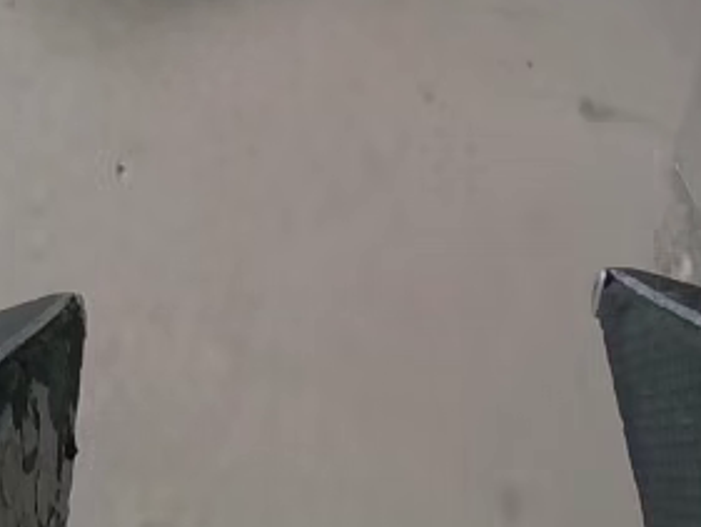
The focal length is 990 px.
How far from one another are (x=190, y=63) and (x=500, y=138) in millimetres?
82

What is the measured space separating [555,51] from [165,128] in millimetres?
125

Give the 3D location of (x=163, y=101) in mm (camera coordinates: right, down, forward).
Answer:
(-44, -38, 229)

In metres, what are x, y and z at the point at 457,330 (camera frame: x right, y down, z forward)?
(0.023, 0.015, 0.218)

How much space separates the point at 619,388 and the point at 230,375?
10.1 centimetres

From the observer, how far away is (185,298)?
0.20m

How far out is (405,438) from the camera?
7.75 inches

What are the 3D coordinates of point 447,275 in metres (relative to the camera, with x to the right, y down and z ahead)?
(0.022, 0.003, 0.226)

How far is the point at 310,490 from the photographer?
183mm

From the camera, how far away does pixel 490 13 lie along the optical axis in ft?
0.96

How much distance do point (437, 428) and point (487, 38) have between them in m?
0.13

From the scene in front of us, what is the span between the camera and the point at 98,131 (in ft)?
0.71

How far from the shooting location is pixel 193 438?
181mm

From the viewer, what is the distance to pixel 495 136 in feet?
0.86

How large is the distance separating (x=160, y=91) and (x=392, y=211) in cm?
6.2

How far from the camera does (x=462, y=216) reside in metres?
0.24

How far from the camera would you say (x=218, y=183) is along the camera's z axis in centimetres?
22.0
